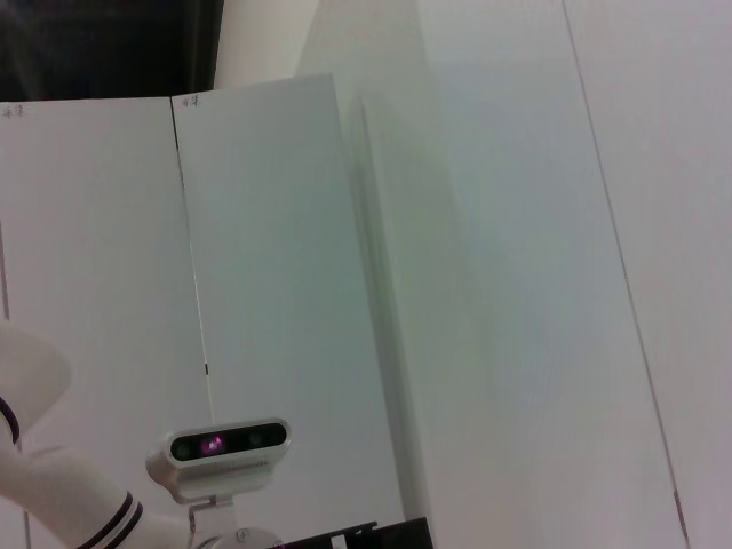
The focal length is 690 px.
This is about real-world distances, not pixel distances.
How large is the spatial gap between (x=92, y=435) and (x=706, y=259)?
3.477ft

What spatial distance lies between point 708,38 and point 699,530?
42.9cm

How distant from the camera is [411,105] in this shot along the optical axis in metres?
1.097

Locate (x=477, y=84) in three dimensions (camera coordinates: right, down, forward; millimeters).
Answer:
(133, -248, 891)

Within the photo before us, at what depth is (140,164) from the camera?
4.560ft

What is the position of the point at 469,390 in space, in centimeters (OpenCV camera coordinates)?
(14.1, 16.7, 101.7)

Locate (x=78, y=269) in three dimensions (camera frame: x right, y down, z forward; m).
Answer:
(-0.559, -0.015, 1.321)

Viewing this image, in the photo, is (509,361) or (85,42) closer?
(509,361)

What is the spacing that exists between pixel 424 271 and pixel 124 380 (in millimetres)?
592

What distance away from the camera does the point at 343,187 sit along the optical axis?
4.498 ft

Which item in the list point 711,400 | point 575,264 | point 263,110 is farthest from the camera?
point 263,110

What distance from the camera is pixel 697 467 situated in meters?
0.626

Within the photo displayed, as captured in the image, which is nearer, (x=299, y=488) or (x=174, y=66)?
(x=299, y=488)

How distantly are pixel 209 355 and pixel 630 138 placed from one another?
87.7cm

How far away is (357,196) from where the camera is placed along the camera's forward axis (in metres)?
1.408

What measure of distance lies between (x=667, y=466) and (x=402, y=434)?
68.1 centimetres

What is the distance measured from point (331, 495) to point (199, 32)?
2253 mm

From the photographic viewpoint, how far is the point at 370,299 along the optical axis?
134.1cm

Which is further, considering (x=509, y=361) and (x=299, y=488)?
(x=299, y=488)

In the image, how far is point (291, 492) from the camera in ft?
3.925

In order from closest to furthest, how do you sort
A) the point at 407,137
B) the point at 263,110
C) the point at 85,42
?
1. the point at 407,137
2. the point at 263,110
3. the point at 85,42

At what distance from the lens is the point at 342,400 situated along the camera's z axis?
48.93 inches

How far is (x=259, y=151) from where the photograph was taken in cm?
139.7
